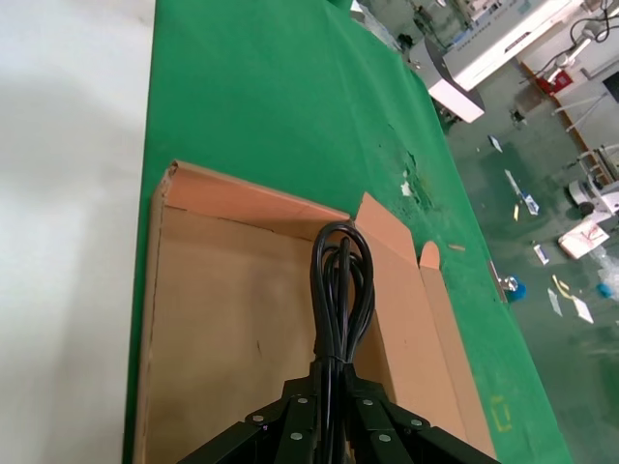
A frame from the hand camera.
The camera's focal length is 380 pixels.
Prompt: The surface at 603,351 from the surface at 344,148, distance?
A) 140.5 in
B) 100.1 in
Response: A) 140.5 in

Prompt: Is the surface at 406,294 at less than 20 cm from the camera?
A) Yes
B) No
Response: B) No

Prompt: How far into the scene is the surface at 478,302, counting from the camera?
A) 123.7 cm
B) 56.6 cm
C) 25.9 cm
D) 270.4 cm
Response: B) 56.6 cm

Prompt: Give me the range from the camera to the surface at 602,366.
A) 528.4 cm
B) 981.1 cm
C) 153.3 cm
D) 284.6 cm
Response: D) 284.6 cm

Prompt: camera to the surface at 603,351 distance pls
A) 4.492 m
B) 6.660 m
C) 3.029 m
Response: C) 3.029 m

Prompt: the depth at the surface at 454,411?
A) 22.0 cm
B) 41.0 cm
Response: B) 41.0 cm

